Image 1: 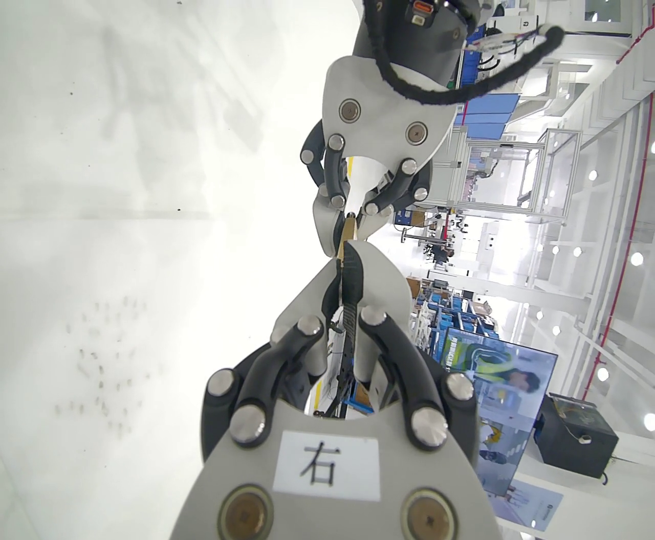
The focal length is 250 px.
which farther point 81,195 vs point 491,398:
point 491,398
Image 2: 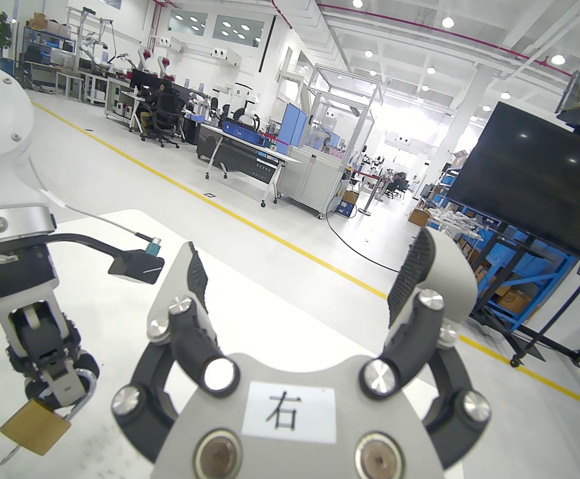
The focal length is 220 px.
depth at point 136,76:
402 cm
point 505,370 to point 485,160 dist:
173 cm
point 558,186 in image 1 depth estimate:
271 cm
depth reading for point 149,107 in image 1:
19 cm
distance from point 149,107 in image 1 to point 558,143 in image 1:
375 cm
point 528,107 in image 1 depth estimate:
546 cm
